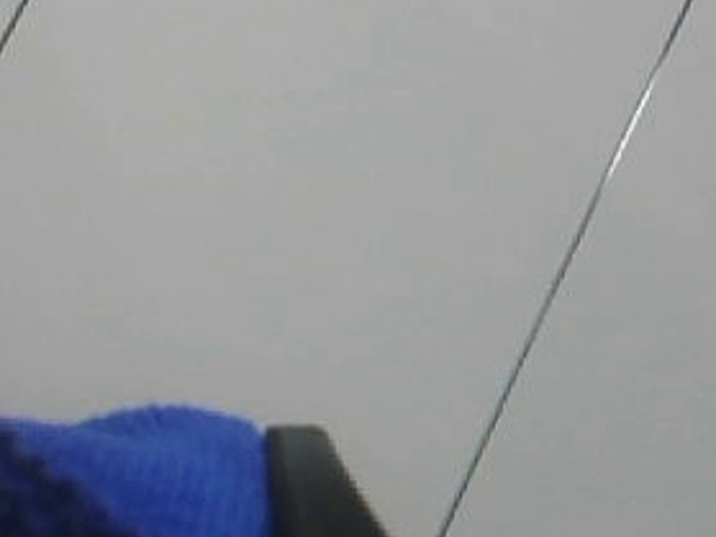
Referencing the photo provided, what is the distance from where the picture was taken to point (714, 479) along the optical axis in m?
0.54

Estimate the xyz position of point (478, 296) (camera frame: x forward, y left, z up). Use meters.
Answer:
(0.547, -0.050, -0.012)

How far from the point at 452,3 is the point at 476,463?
0.645ft

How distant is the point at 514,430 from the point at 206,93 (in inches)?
7.59

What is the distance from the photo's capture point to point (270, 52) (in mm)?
556

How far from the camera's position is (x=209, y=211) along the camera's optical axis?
54.7cm

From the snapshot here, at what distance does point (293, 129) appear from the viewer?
0.55m

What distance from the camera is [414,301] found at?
546mm

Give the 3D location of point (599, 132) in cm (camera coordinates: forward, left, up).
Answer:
(55.7, -10.2, 5.8)

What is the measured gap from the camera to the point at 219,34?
0.56 meters

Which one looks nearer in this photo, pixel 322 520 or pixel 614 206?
pixel 322 520

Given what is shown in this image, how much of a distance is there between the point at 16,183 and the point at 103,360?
0.09m

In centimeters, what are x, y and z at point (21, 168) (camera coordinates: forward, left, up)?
(54.7, 14.6, 4.3)

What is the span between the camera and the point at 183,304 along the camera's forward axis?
54.2 centimetres

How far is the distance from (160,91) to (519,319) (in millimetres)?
182

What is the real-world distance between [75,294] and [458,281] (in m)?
0.16

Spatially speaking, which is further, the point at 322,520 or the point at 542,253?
the point at 542,253

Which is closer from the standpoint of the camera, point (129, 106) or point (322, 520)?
point (322, 520)

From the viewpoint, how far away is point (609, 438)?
0.54 metres

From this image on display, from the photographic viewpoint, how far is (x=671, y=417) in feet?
1.79

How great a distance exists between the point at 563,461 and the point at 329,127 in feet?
0.56
